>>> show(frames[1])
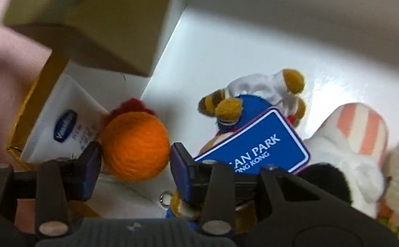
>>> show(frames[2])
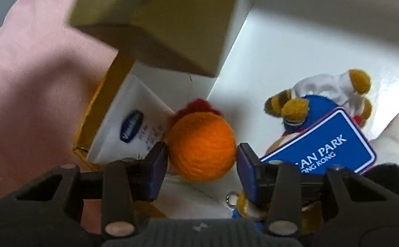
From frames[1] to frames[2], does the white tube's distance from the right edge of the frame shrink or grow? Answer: Shrink
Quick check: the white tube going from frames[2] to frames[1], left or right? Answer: Left
